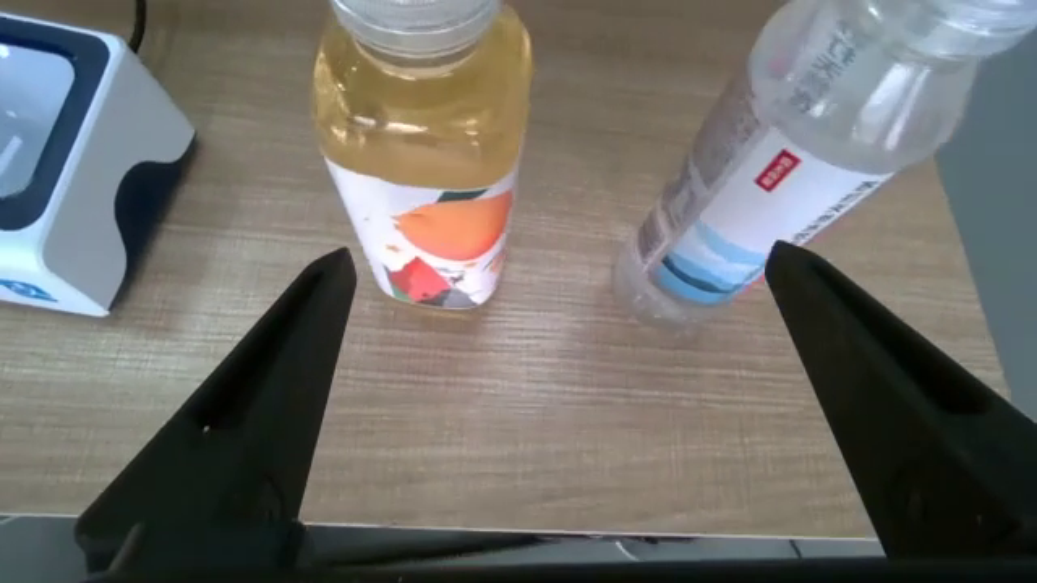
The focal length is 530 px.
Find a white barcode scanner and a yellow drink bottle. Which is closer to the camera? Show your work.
White barcode scanner: pixel (65, 162), depth ≈ 21.3 cm
Yellow drink bottle: pixel (425, 154), depth ≈ 14.1 cm
Comparison: 14.1 < 21.3
Answer: yellow drink bottle
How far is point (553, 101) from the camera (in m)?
0.328
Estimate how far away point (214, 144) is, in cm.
28.9
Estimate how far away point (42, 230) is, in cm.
20.3
